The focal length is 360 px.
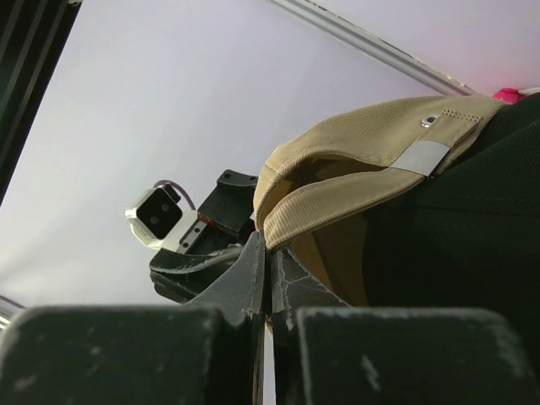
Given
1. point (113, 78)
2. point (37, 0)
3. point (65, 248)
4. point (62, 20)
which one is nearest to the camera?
point (113, 78)

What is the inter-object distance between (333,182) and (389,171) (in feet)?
0.072

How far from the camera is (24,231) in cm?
91.2

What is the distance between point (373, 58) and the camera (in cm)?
79.0

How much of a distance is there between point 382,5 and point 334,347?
27.78 inches

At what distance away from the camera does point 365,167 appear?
0.481ft

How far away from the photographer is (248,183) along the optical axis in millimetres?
361

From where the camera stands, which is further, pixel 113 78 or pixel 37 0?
pixel 37 0

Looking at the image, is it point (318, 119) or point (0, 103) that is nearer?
point (318, 119)

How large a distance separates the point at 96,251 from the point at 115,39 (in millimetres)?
515

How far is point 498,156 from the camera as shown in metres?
0.115

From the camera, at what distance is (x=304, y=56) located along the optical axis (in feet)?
2.626

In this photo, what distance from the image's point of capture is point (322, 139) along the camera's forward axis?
6.17 inches

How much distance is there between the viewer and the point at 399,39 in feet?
2.326

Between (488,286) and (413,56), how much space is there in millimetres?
763

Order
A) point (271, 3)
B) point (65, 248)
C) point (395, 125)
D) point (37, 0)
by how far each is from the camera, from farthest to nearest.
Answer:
point (37, 0) > point (65, 248) > point (271, 3) > point (395, 125)

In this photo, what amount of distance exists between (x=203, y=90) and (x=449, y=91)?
0.550 meters

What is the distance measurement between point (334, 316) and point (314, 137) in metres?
0.133

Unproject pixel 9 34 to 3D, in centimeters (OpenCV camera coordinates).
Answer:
(-146.7, -94.8, 200.6)

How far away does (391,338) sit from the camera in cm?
3.2

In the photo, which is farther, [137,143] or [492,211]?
[137,143]

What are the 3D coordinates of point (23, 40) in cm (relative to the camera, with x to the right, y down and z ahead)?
(-144.8, -95.0, 208.8)

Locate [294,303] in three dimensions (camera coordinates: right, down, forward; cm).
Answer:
(0.5, 2.2, 7.7)
